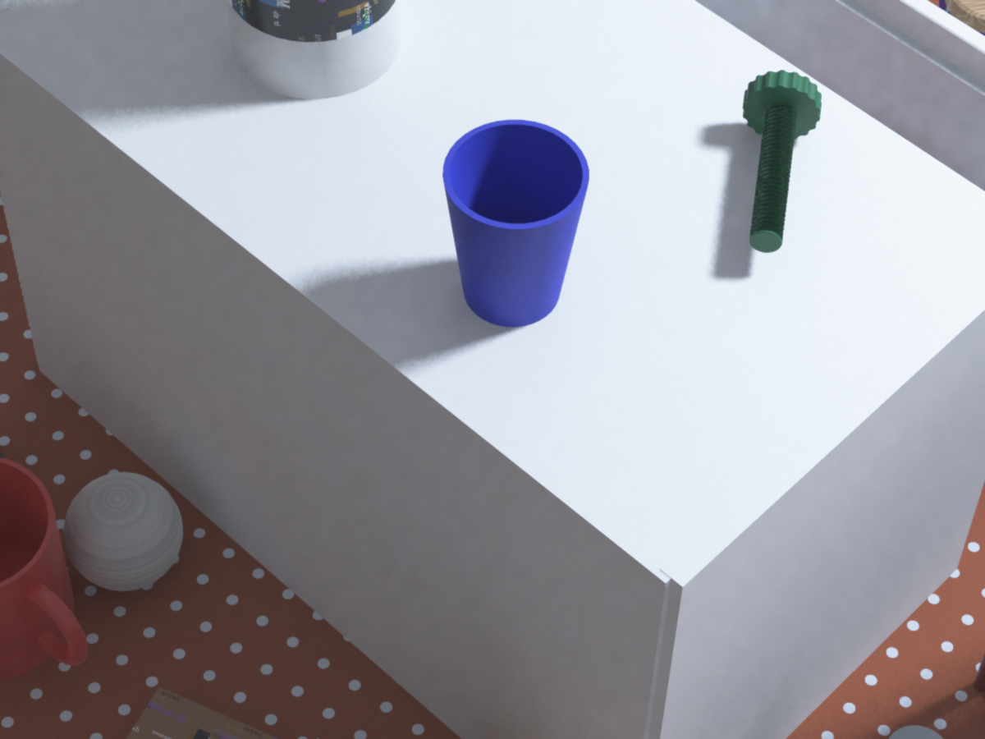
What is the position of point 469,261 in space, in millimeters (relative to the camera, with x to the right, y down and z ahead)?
(-11, -49, 1089)

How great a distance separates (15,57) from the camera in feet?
4.01

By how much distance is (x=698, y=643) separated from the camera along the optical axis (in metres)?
1.10

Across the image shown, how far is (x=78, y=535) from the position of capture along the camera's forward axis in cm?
133.3

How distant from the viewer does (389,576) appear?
1259 mm

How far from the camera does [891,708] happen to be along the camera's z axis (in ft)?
4.38

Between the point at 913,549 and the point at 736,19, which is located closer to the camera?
the point at 913,549

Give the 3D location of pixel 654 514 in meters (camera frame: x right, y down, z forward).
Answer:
(0.071, 0.064, 1.060)

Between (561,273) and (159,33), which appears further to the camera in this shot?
(159,33)

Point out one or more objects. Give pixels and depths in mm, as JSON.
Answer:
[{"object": "ball", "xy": [122, 531], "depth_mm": 1326}, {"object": "cup", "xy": [515, 192], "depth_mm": 1118}]

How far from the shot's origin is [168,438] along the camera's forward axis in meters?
1.38

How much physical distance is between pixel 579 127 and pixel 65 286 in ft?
1.08

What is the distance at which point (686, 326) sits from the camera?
1.12m

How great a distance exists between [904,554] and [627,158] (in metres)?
0.27

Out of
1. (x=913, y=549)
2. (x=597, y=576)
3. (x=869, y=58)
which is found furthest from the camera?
(x=869, y=58)

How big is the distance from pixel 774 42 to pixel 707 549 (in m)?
0.61

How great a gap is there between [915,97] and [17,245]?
0.56 meters

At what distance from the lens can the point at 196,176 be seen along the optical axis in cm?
117.5
